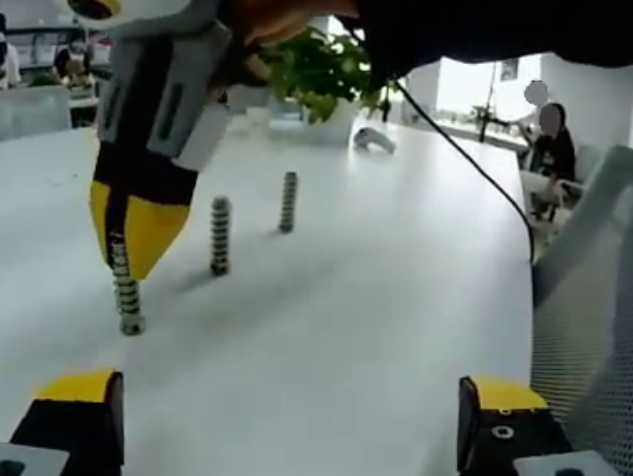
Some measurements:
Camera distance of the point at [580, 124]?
316.7 cm.

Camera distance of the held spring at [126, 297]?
17.4 cm.

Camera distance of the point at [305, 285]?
26.7 cm.

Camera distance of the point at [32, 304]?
18.4 cm.

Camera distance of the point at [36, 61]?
299.4 cm.

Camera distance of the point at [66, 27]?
311.4 cm.

